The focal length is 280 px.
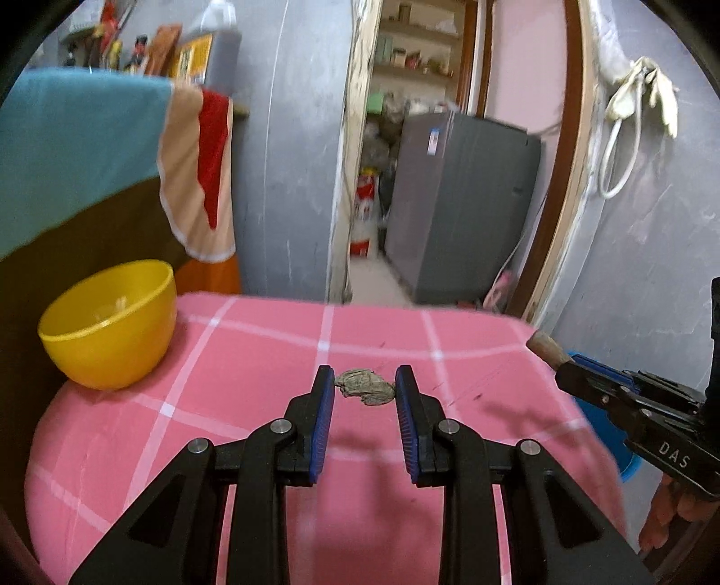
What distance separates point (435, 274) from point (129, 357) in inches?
43.84

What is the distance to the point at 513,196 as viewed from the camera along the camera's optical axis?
975 millimetres

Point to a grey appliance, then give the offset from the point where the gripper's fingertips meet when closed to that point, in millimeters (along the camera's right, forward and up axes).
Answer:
(459, 207), offset (379, 846, 404)

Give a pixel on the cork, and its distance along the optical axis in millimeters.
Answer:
[546,350], 137 millimeters

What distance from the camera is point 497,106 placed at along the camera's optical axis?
45.52 inches

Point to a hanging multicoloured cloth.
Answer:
(90,149)

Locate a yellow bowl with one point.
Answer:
(108, 324)

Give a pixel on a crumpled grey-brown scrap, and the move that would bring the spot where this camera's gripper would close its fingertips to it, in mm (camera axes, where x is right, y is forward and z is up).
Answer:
[366,387], offset (2, -15, -2)

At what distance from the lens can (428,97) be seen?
4.809 ft

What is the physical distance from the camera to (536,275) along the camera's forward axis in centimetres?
81.9

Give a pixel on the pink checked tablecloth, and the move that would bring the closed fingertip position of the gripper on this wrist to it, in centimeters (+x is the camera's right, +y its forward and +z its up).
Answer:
(252, 360), offset (-8.7, 7.7, -1.1)

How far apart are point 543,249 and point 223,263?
0.93 metres

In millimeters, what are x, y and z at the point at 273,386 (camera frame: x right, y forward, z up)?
(-66, 193, -62)

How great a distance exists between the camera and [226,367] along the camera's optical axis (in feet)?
0.64

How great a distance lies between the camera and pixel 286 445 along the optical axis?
0.242 ft

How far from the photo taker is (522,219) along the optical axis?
1033 millimetres

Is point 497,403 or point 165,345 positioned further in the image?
point 497,403

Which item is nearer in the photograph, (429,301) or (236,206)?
(236,206)

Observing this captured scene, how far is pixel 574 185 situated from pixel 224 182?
3.040 ft

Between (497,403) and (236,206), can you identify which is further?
(236,206)

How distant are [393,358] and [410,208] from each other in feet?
3.50

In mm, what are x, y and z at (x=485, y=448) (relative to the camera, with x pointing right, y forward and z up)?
(36, 67, -42)

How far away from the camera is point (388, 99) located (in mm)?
1372
